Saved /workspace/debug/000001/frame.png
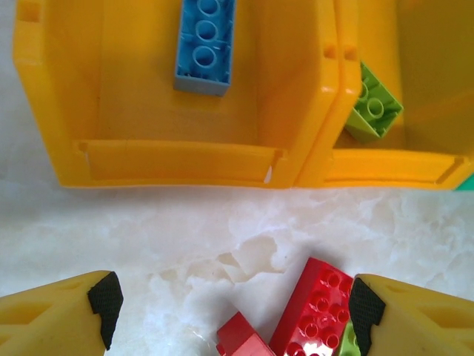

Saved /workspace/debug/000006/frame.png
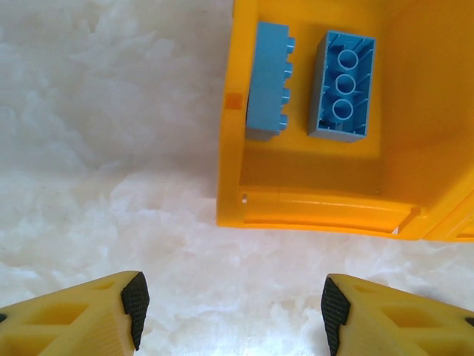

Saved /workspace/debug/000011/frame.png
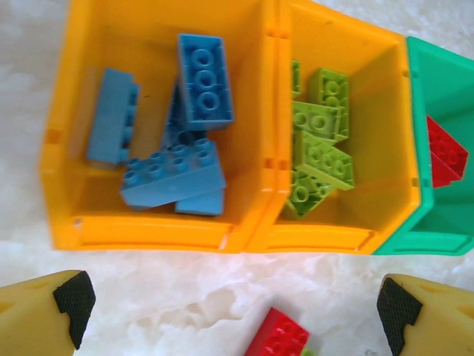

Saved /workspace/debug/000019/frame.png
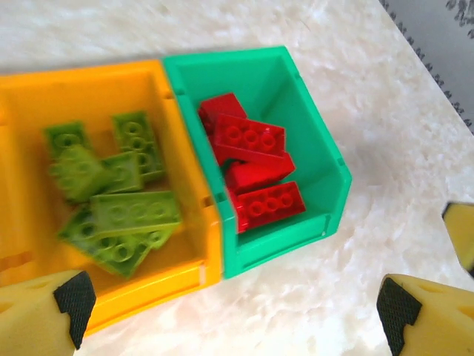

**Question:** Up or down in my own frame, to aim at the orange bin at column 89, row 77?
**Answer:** Up

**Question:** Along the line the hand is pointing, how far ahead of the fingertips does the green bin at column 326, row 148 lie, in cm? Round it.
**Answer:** Approx. 17 cm

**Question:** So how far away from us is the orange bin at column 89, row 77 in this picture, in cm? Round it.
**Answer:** Approx. 21 cm

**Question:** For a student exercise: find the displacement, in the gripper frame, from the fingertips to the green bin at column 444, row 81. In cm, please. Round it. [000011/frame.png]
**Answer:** 21 cm right, 3 cm up, 23 cm forward

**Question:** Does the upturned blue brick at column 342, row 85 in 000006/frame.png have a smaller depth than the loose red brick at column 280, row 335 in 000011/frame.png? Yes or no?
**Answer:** Yes

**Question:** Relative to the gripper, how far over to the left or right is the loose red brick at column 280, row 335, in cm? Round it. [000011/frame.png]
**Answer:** 4 cm right

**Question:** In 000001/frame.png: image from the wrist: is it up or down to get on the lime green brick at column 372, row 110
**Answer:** Up

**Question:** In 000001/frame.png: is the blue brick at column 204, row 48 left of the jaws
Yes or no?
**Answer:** Yes

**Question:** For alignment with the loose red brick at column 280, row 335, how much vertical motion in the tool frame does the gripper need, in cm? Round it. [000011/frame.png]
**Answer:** 13 cm down

